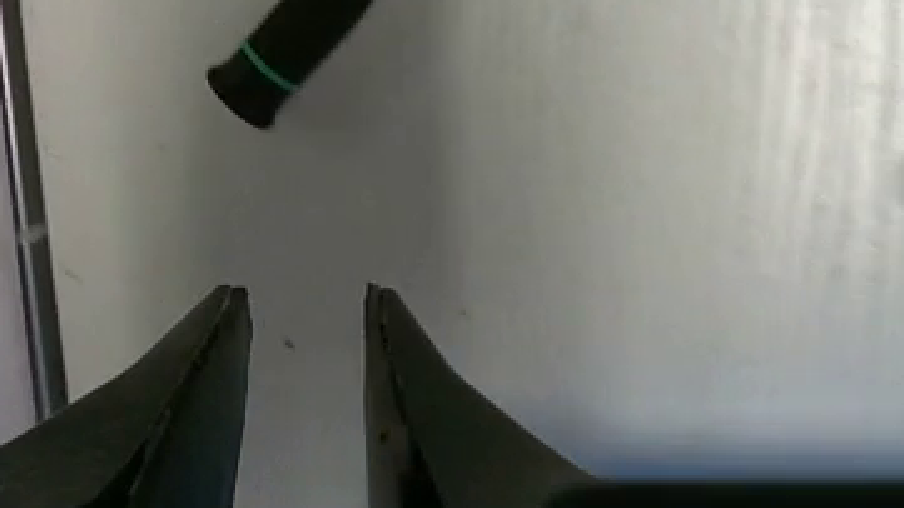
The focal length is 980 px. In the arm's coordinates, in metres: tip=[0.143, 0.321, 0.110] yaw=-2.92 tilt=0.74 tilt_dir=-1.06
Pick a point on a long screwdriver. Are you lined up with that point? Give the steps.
Long screwdriver: pixel (309, 23)
Spot straight below the gripper: (418, 200)
Error right in the picture ~ -0.025 m
Error up in the picture ~ 0.042 m
Picture right, in the arm's axes = (cos(yaw), sin(yaw)) = (cos(-2.92), sin(-2.92)) = (-0.976, -0.220)
Picture up, in the arm's axes = (-sin(yaw), cos(yaw)) = (0.220, -0.976)
Move = error right * picture right + error up * picture up = -0.025 * (-0.976, -0.220) + 0.042 * (0.220, -0.976) = (0.034, -0.035) m
Target = tip + move = (0.143, 0.321) + (0.034, -0.035) = (0.177, 0.286) m
Distance to move = sqrt(0.034**2 + (-0.035)**2) = 0.049 m
Lined up (within 0.02 m)? 0.049 >= 0.02, so no
